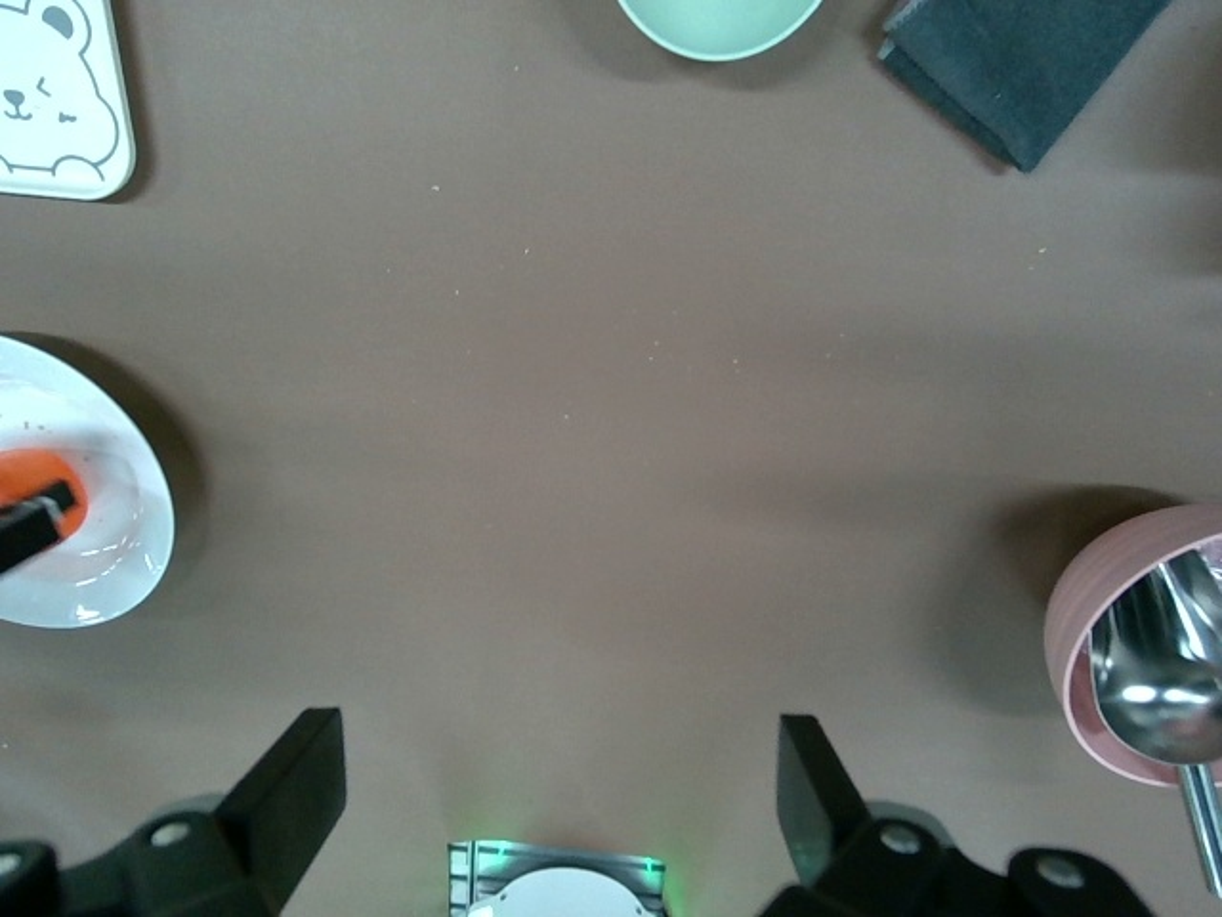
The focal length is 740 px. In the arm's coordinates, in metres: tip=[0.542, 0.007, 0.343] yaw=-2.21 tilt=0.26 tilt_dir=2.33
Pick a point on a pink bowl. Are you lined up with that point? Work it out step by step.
Pink bowl: at (1127, 553)
Where the gripper would land: (616, 362)
Gap right in the image ≈ 0.316 m
Gap up in the image ≈ -0.103 m
Image right, in the arm's axes = (cos(yaw), sin(yaw)) = (cos(-2.21), sin(-2.21)) = (-0.597, -0.803)
Image up, in the arm's axes = (-sin(yaw), cos(yaw)) = (0.803, -0.597)
Move = gap right × image right + gap up × image up = 0.316 × (-0.597, -0.803) + (-0.103) × (0.803, -0.597) = (-0.271, -0.192) m
Target = tip + move = (0.542, 0.007) + (-0.271, -0.192) = (0.271, -0.185) m
Length of the move = √((-0.271)² + (-0.192)²) = 0.332 m
Lined up (within 0.02 m)? 0.332 ≥ 0.02, so no
